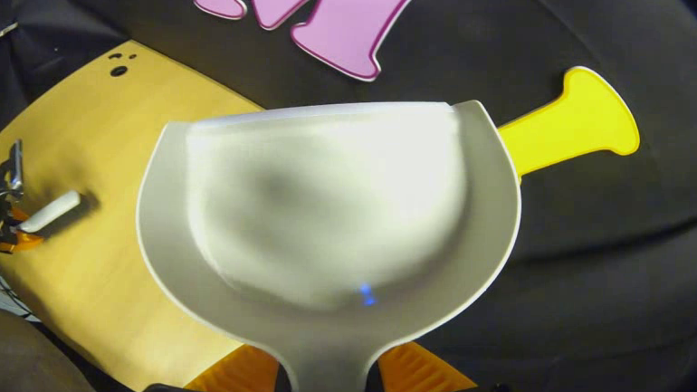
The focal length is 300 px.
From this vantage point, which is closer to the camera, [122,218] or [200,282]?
[200,282]

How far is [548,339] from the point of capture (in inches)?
18.07

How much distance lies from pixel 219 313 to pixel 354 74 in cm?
39.9

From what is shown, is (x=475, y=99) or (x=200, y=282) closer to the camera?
(x=200, y=282)

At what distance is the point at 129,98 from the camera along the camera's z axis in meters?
0.467

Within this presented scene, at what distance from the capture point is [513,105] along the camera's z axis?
324 mm

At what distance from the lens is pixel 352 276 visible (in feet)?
0.517

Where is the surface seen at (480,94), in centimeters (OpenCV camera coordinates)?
(17.8, -15.4, 33.8)

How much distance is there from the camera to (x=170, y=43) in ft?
1.602

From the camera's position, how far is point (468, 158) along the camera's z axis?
0.170 meters

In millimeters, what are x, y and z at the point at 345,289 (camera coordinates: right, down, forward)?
(-1, 59, 154)

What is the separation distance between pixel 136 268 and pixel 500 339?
0.778m

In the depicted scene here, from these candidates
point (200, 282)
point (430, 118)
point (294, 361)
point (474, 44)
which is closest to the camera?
point (294, 361)

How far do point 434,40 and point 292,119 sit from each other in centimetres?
25.6

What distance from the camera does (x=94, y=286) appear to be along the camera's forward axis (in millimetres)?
309

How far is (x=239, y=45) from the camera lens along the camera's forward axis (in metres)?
0.437

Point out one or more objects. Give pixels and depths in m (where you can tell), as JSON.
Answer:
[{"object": "broom", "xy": [52, 212]}, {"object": "desktop", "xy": [109, 139], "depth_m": 0.417}, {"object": "white dustpan", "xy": [329, 212], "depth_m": 0.169}]

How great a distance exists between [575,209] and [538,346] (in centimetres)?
36.8
